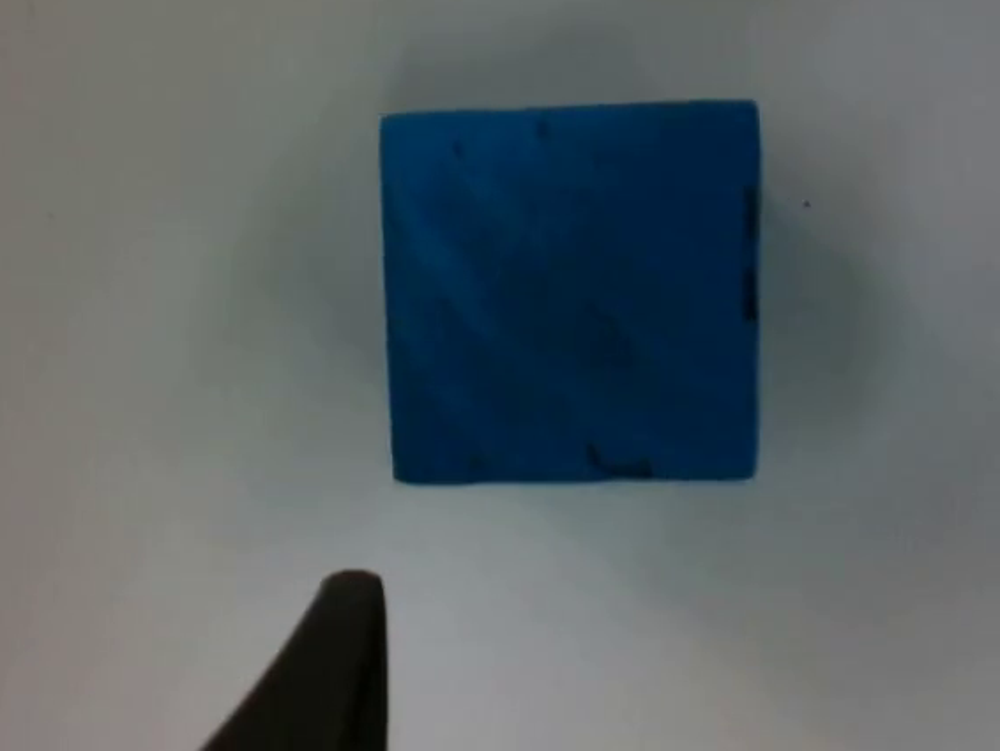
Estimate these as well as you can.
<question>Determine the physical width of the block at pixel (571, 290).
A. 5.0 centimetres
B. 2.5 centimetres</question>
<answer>A</answer>
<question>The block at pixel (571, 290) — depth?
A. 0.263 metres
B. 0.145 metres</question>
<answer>B</answer>
